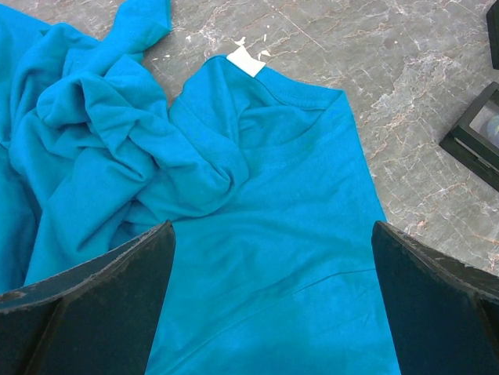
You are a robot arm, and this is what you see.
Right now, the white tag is 17.1 centimeters from the gripper tips.
